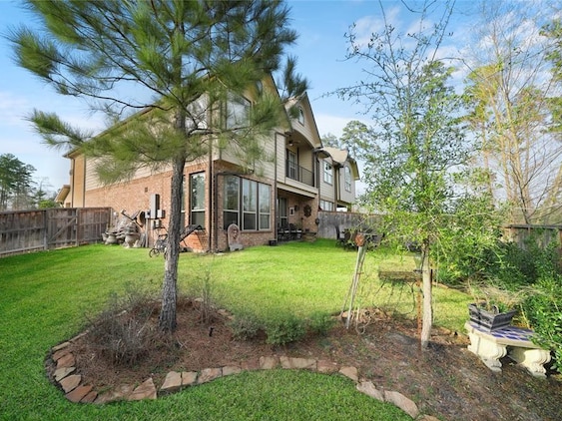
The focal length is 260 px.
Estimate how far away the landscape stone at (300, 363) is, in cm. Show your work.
Edge pixels: (279, 362), (316, 365)
Actual span ~ 38.0 cm
Apparent span = sqrt((316 - 279)**2 + (365 - 362)**2) = 37 px
Depth = focal length * actual span / apparent span = 260 * 38.0 / 37 = 267.0 cm
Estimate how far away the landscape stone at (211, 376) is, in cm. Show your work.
Edge pixels: (197, 378), (221, 370)
Actual span ~ 24.2 cm
Apparent span = sqrt((221 - 197)**2 + (378 - 370)**2) = 25 px
Depth = focal length * actual span / apparent span = 260 * 24.2 / 25 = 251.7 cm
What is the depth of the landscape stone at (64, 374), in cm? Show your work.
Edge pixels: (55, 380), (74, 367)
Actual span ~ 21.8 cm
Apparent span = sqrt((74 - 55)**2 + (380 - 367)**2) = 23 px
Depth = focal length * actual span / apparent span = 260 * 21.8 / 23 = 246.4 cm
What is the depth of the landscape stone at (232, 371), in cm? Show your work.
Edge pixels: (222, 371), (241, 369)
Actual span ~ 18.9 cm
Apparent span = sqrt((241 - 222)**2 + (371 - 369)**2) = 19 px
Depth = focal length * actual span / apparent span = 260 * 18.9 / 19 = 258.6 cm
